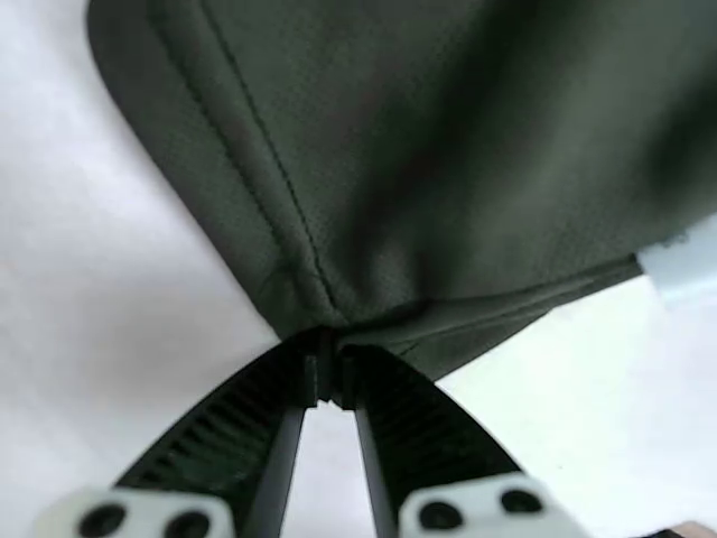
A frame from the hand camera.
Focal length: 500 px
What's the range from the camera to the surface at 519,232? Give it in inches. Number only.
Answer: 4.0
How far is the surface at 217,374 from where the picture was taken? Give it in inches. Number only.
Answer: 4.8
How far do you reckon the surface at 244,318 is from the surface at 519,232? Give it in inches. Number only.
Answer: 2.5
